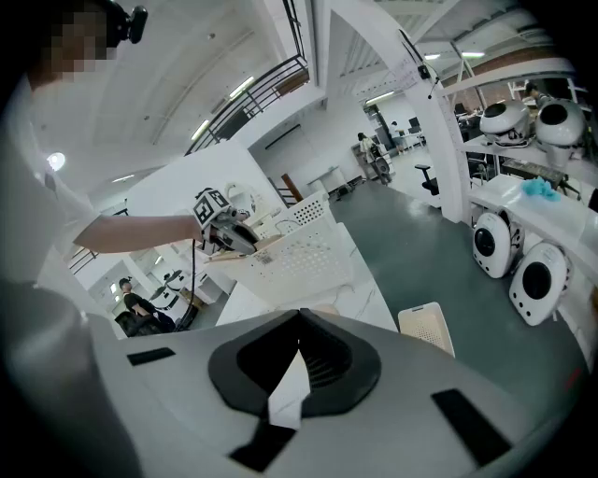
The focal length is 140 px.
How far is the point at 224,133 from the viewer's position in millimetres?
2994

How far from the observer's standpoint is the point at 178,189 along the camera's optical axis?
2079 mm

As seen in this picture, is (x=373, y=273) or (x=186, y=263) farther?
(x=186, y=263)

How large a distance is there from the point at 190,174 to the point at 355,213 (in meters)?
3.016

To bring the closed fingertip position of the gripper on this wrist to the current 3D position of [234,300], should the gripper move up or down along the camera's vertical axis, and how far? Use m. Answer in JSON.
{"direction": "down", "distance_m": 0.252}

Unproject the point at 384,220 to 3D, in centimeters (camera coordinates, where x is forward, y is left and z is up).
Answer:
(175.8, -115.1, 27.3)

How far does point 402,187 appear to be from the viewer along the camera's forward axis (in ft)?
8.585

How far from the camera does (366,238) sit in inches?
67.43

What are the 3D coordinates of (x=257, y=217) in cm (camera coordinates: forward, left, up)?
(216.4, 67.6, 37.4)

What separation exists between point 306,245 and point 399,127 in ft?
22.055

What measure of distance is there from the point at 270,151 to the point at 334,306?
4.605 m

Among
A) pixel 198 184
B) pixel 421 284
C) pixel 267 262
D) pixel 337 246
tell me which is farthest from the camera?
pixel 198 184

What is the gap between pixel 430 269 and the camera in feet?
2.903

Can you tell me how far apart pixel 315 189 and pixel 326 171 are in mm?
678

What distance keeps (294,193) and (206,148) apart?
2176 mm

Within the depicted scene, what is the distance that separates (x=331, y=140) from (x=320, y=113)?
2.912ft

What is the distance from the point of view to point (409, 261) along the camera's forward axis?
3.512 ft

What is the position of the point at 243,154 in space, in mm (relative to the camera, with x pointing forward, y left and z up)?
(1849, 853, 1298)

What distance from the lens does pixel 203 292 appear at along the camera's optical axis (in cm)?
254.7

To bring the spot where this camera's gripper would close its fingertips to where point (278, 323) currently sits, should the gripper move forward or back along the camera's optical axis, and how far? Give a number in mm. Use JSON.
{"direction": "back", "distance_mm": 22}

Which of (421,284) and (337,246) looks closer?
(337,246)

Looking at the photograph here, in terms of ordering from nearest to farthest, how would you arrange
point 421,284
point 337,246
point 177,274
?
point 337,246
point 421,284
point 177,274

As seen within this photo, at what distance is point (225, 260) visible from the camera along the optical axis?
0.349 meters

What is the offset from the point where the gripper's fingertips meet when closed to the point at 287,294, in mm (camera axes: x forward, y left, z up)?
(305, 32, -110)

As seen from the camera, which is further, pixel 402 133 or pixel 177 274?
pixel 402 133

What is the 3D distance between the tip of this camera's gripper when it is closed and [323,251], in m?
0.215

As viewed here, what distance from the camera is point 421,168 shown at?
1.218 m
